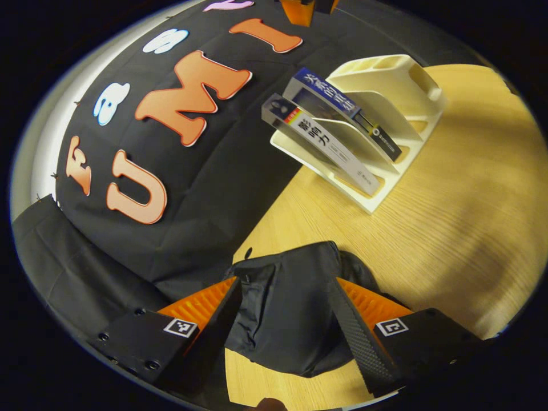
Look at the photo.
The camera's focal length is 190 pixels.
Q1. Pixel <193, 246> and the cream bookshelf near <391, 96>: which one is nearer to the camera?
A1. the cream bookshelf near <391, 96>

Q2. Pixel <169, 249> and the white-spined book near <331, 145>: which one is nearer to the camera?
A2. the white-spined book near <331, 145>

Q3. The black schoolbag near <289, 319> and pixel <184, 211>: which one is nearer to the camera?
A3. the black schoolbag near <289, 319>

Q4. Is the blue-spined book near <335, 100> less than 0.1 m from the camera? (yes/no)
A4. no

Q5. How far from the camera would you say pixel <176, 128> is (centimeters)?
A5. about 53.8 cm

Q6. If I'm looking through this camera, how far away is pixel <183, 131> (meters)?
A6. about 0.550 m

